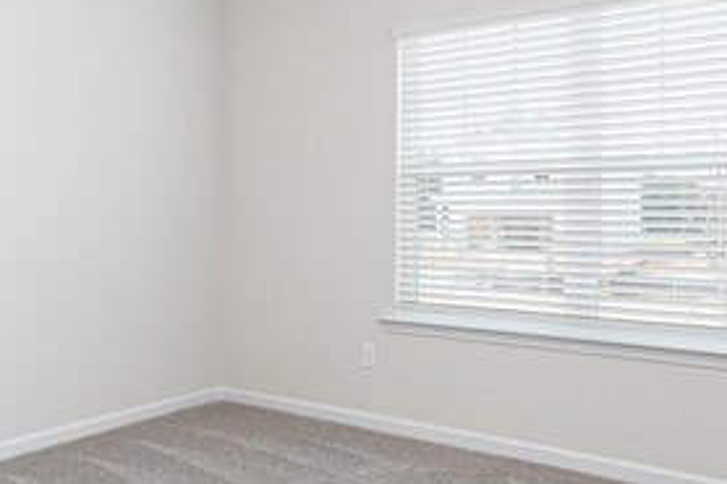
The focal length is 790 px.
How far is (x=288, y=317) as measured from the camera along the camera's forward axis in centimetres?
456

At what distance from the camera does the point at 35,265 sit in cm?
375

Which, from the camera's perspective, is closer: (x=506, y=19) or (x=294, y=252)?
(x=506, y=19)

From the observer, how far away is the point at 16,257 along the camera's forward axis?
3.67m

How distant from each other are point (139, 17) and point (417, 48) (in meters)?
1.53

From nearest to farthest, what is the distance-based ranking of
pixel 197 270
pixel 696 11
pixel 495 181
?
pixel 696 11
pixel 495 181
pixel 197 270

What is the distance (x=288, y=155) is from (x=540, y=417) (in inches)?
77.6

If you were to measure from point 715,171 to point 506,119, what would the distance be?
3.21 feet

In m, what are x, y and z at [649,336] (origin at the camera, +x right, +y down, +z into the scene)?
(1.20, 0.39, 3.40)

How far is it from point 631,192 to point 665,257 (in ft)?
1.02

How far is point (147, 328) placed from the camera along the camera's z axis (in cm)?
435

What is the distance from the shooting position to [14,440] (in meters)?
3.67

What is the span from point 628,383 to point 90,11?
3128 millimetres

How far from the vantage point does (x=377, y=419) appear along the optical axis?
13.7 feet

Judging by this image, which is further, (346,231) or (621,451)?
(346,231)

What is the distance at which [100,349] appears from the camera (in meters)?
4.08

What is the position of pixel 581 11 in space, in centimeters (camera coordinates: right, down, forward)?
(97, -103, 353)

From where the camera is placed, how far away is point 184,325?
458cm

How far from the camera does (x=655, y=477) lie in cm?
338

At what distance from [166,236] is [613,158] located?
2436 millimetres

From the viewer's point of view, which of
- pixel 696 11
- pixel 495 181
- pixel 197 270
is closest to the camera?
pixel 696 11

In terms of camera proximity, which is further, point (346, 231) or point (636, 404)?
point (346, 231)

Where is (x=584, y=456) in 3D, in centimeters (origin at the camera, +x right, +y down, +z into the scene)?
(97, 94, 355)
